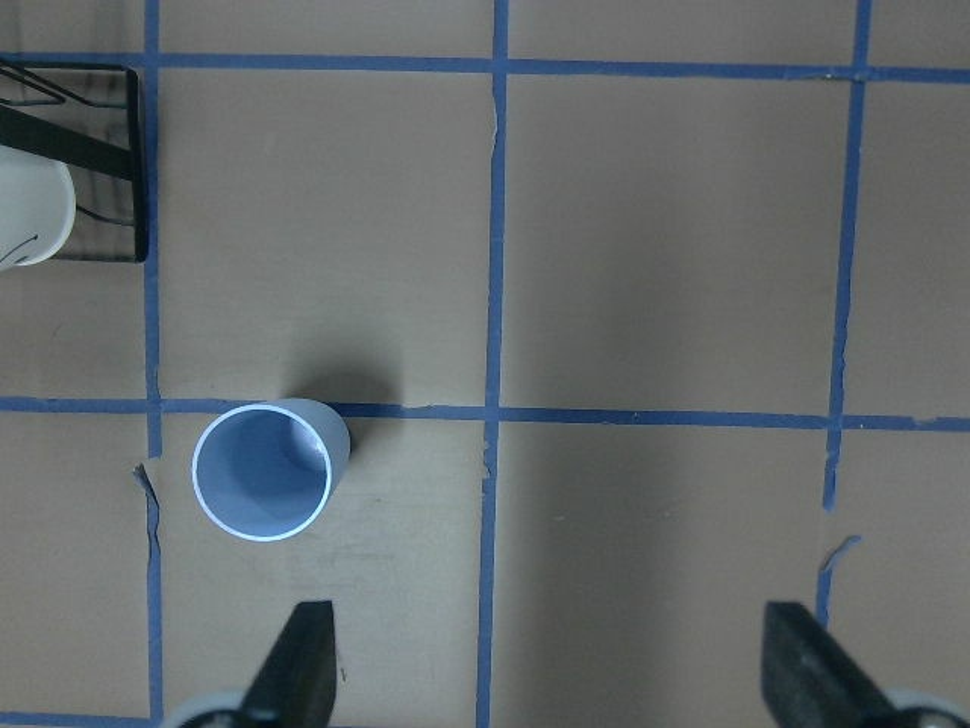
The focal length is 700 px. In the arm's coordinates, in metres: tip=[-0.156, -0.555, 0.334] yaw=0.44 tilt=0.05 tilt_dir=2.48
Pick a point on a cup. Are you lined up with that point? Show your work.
Cup: at (270, 461)
Spot straight below the gripper: (517, 417)
Gap right in the picture ≈ -0.168 m
Gap up in the picture ≈ -0.027 m
Picture right, in the arm's axes = (cos(yaw), sin(yaw)) = (cos(0.44), sin(0.44)) = (0.905, 0.426)
Picture up, in the arm's axes = (-sin(yaw), cos(yaw)) = (-0.426, 0.905)
Move = gap right × picture right + gap up × picture up = -0.168 × (0.905, 0.426) + (-0.027) × (-0.426, 0.905) = (-0.141, -0.096) m
New position = tip + move = (-0.156, -0.555) + (-0.141, -0.096) = (-0.297, -0.651) m
Distance to move = √((-0.141)² + (-0.096)²) = 0.171 m
Lined up (within 0.02 m)? 0.171 ≥ 0.02, so no
